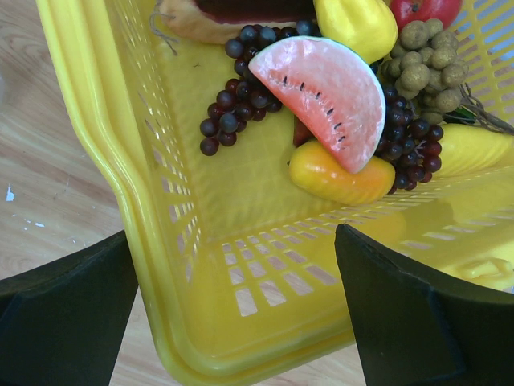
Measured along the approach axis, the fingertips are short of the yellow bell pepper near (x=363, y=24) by 23.3 centimetres.
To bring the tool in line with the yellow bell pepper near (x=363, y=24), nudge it right.
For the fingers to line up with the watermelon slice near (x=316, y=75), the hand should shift 6.5 centimetres right.
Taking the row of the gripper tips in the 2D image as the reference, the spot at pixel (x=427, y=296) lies below it.
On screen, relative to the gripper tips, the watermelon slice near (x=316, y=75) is higher.
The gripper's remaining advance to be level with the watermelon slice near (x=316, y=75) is 19.2 centimetres.
